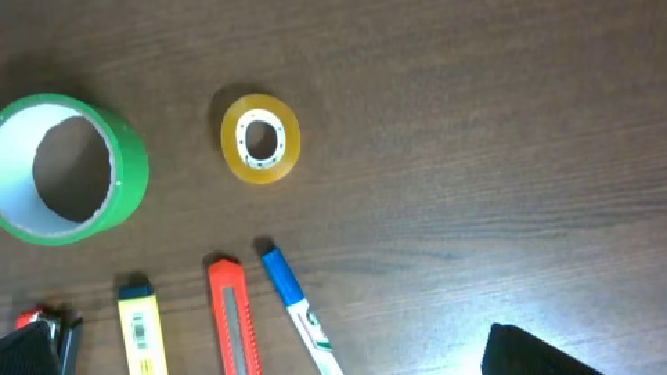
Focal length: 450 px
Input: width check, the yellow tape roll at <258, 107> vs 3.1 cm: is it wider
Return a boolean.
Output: true
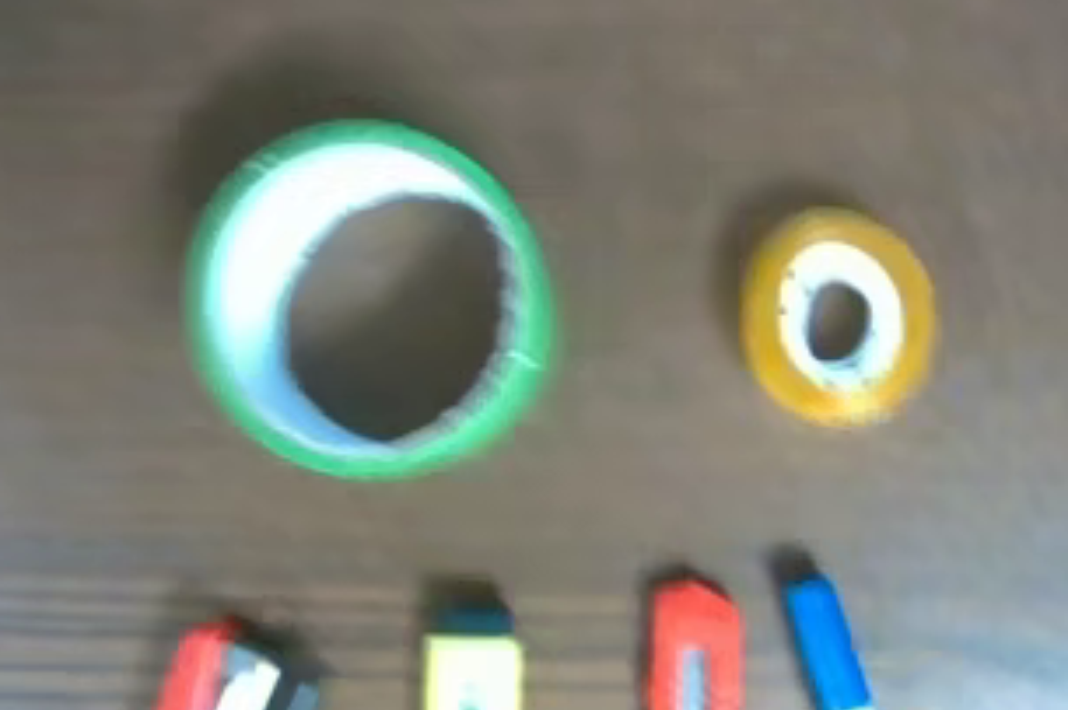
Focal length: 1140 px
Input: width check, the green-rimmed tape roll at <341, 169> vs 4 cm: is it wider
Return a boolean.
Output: true
